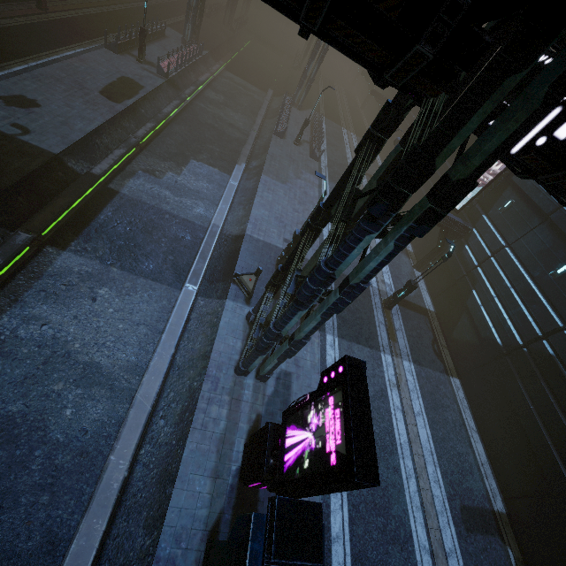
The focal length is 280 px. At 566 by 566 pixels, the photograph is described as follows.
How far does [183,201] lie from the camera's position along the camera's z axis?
57.9 ft

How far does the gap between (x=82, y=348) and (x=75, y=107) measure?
15.3 m

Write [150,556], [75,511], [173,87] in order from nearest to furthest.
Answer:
[150,556]
[75,511]
[173,87]

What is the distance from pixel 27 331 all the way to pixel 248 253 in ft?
32.0

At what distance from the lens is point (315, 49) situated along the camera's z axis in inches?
1218

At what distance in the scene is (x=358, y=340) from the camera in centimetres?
1538

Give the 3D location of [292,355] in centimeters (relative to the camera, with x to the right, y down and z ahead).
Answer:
(32, 245, 962)

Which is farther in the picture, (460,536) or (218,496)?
(460,536)

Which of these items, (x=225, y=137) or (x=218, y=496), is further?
(x=225, y=137)

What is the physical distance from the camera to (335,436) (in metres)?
5.66

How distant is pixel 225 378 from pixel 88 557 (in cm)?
568

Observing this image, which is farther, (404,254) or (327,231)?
(404,254)

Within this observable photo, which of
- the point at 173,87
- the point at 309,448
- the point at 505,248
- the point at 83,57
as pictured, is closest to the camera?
the point at 309,448

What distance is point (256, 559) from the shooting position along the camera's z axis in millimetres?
5535

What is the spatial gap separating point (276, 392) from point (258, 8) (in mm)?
91406

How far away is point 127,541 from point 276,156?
82.0ft

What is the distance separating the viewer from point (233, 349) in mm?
11812

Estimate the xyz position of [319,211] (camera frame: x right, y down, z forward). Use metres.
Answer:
(1.10, -2.13, 8.48)

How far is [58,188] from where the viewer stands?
13.9m

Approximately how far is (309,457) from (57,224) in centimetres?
1418

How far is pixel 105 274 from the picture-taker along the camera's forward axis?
12547 millimetres

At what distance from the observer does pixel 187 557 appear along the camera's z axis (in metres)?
7.57

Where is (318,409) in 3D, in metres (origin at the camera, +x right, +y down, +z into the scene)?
(0.83, 2.95, 6.57)
